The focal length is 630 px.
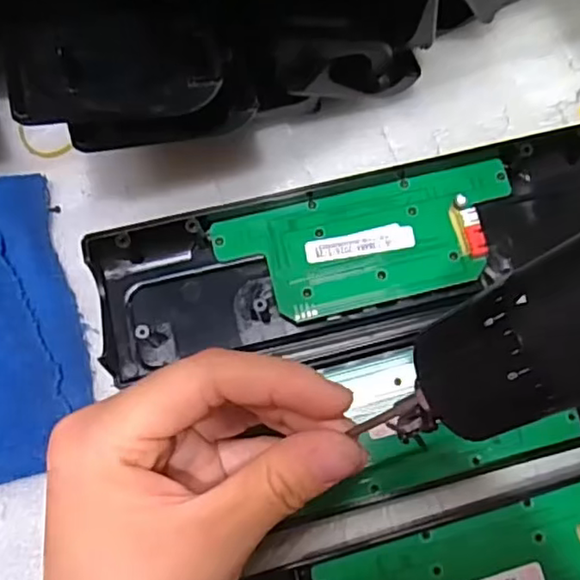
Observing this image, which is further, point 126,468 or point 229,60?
point 229,60

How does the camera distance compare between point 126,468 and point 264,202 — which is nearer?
point 126,468

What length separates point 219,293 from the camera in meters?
0.294

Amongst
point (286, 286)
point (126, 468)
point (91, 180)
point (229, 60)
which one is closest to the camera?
point (126, 468)

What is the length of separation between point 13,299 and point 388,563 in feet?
0.645

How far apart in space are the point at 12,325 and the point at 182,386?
0.458ft

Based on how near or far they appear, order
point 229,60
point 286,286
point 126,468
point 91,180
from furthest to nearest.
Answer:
point 91,180, point 286,286, point 229,60, point 126,468

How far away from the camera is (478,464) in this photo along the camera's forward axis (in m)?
0.254

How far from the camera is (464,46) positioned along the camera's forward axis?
1.069 ft

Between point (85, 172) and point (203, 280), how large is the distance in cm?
8.0

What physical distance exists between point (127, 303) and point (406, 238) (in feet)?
0.424

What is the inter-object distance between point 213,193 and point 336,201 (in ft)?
0.194

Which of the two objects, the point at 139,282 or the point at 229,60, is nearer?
the point at 229,60

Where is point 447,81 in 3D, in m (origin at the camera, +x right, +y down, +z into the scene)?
(0.080, -0.105, 0.321)

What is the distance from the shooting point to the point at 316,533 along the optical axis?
0.856ft

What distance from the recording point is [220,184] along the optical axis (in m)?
0.310

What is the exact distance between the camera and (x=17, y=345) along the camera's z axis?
286 millimetres

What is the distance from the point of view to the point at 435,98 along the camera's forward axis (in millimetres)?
319

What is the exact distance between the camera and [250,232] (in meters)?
0.292

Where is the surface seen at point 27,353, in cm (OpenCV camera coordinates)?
(-11.3, 2.8, 28.5)

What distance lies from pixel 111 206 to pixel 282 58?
0.348 ft

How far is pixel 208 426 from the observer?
21.9 cm

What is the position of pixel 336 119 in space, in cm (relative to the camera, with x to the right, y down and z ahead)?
(2.4, -8.4, 31.9)
